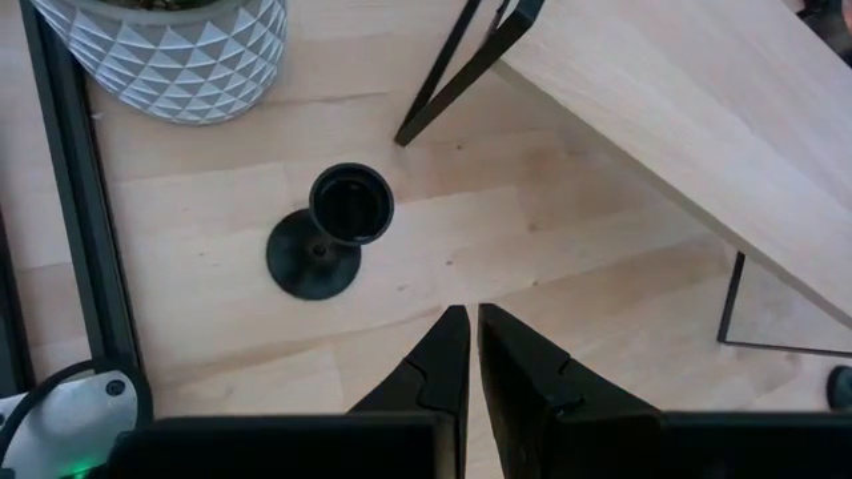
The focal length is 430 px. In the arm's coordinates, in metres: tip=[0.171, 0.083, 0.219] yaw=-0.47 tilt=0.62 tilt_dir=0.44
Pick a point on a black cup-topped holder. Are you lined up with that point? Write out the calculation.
Black cup-topped holder: at (302, 253)
Where the gripper would land, going straight down: (319, 306)
Offset right in the image ≈ -0.015 m
Offset up in the image ≈ 0.038 m
Image right, in the arm's axes = (cos(yaw), sin(yaw)) = (cos(-0.47), sin(-0.47)) = (0.892, -0.453)
Image up, in the arm's axes = (-sin(yaw), cos(yaw)) = (0.453, 0.892)
Move = offset right × image right + offset up × image up = -0.015 × (0.892, -0.453) + 0.038 × (0.453, 0.892) = (0.004, 0.041) m
Target = tip + move = (0.171, 0.083) + (0.004, 0.041) = (0.175, 0.124) m
Length of the move = √(0.004² + 0.041²) = 0.041 m
Lined up (within 0.02 m)? 0.041 ≥ 0.02, so no
